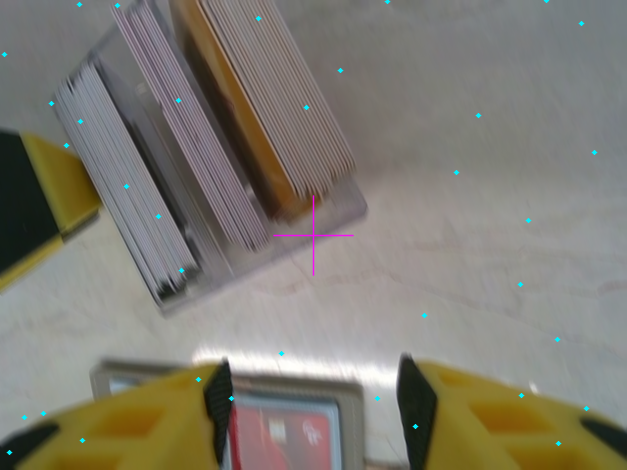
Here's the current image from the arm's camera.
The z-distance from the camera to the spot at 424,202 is 17.3 cm.
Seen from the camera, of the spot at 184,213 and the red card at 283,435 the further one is the red card at 283,435.
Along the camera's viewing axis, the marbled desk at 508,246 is 16.7 cm out.
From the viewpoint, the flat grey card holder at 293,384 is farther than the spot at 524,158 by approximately 4.1 cm.
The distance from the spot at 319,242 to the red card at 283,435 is 10.1 cm.
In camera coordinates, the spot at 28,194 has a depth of 12.6 cm.
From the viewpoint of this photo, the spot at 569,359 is 16.8 cm away.
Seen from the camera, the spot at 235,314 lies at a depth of 20.4 cm.
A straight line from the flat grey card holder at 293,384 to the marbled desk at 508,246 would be 12.6 cm long.
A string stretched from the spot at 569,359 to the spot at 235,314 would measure 15.8 cm.
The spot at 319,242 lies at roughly 18.8 cm from the camera.
